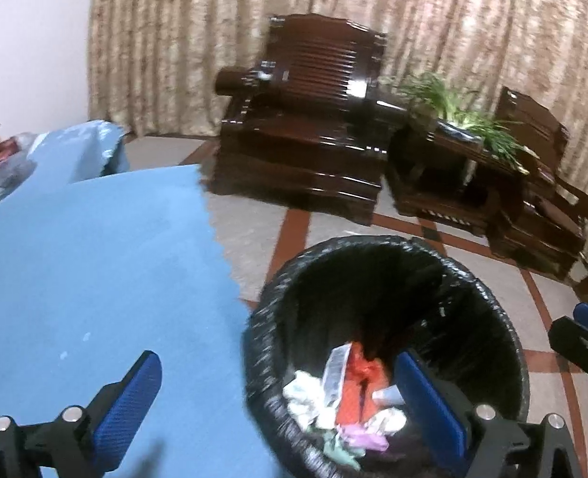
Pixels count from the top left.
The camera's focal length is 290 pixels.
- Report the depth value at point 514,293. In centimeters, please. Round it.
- about 117 cm
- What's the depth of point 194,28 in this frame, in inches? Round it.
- about 62 in
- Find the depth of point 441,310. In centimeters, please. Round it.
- about 38 cm
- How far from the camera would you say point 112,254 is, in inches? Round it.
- about 13 in
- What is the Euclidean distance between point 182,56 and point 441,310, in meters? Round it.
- about 2.21 m
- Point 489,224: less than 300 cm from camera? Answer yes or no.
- yes
